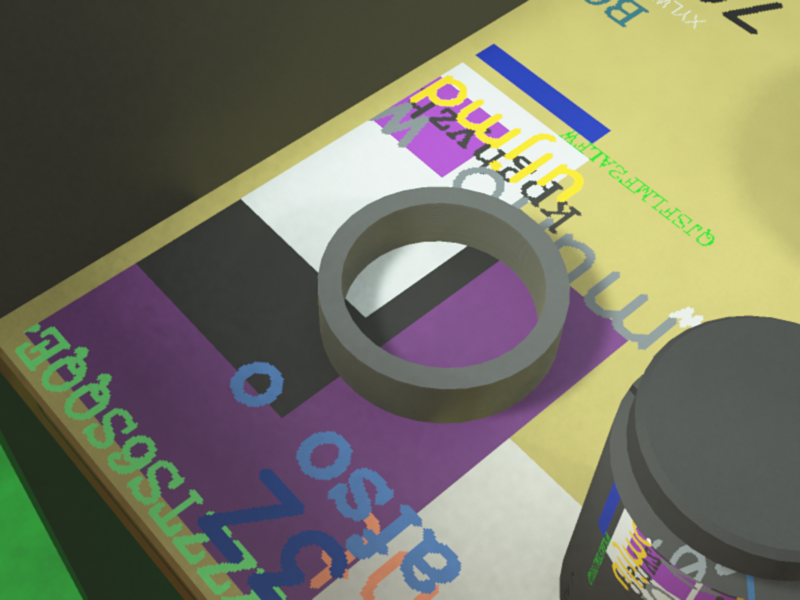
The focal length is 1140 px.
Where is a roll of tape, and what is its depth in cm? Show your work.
Position in the image: (449, 225)
Opposite edges: (319, 305), (568, 305)
Span in pixels = 568 - 319 = 249 px
Real span: about 9.1 cm
Depth = focal length * real span / span in pixels = 1140 * 9.1 / 249 = 41.7 cm
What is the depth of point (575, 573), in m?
0.344
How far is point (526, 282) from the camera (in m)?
0.449
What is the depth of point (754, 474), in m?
0.272
